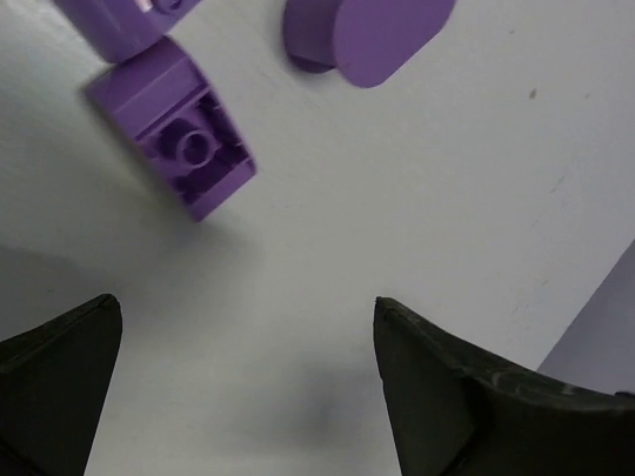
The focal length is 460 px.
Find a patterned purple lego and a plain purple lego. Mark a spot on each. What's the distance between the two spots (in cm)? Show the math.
Patterned purple lego: pixel (122, 9), depth ≈ 12.8 cm
Plain purple lego: pixel (358, 21), depth ≈ 15.5 cm
Gap across the image ≈ 7.2 cm
Depth gap = 15.5 − 12.8 = 2.7 cm
Distance = √(gap across the image² + depth gap²) = √(7.2² + 2.7²) = 7.7 cm
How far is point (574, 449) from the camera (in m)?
0.052
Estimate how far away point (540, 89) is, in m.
0.289
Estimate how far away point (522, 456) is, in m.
0.062
